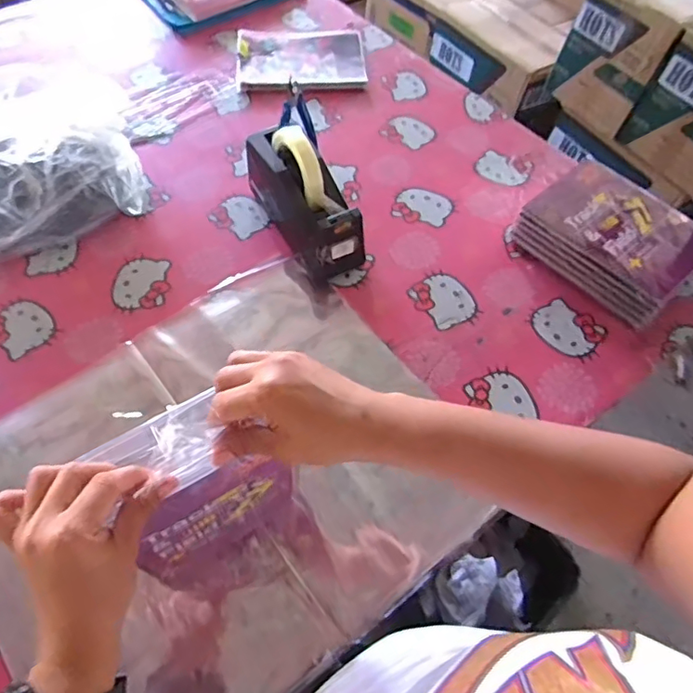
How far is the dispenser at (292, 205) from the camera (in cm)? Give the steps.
Edge pixels: (258, 133), (351, 270)
Real size ≈ 21.3 cm
Size in pixels = √((351 - 258)² + (270 - 133)²) = 166 px
Focal length ≈ 540 px
Distance from the camera = focal length · real size / size in pixels = 540 · 21.3 / 166 = 69.3 cm
